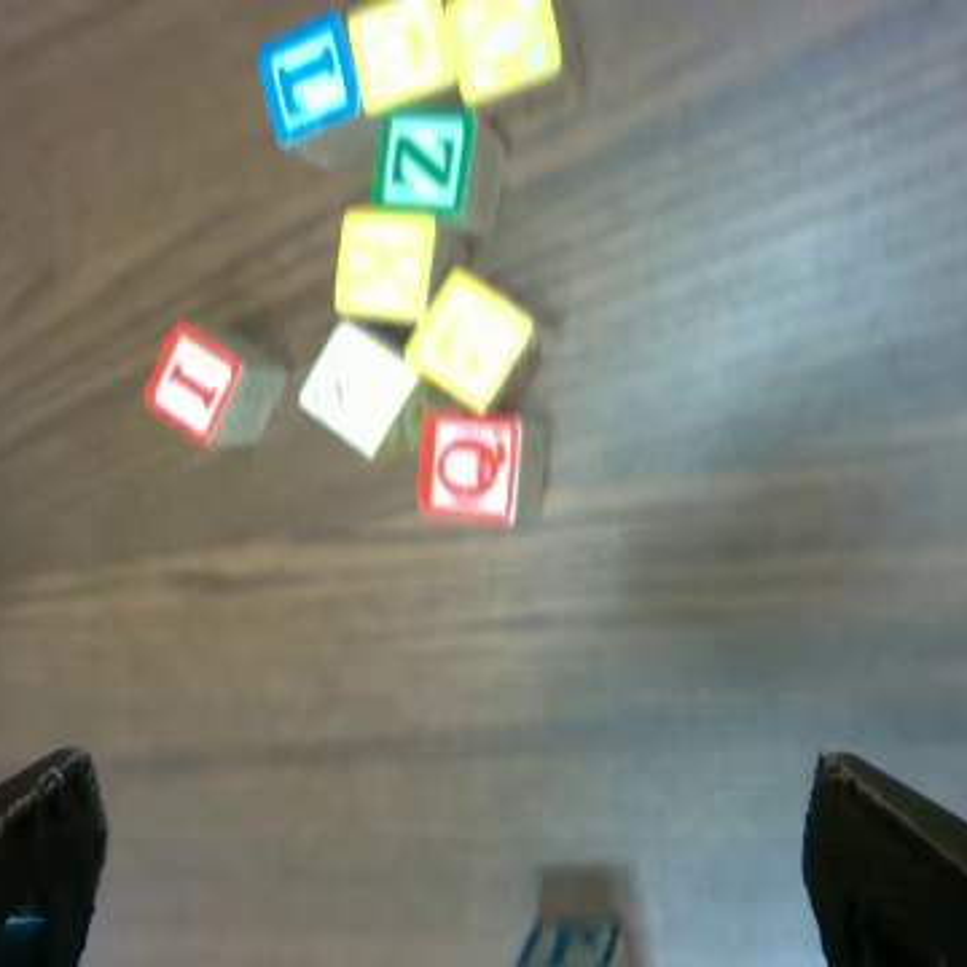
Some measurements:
If a robot asked for the leftmost of the green-printed cube at (441, 149) and the pale wooden block at (216, 388) picked the green-printed cube at (441, 149), did it make a mistake?
Yes
Would a rightward swipe starting at the red-printed block at (476, 447), as seen by the camera, head toward the pale wooden block at (216, 388)?
No
If the photo is cropped starting at the lower edge, would the green-printed cube at (441, 149) be removed before the red-printed block at (476, 447)?
No
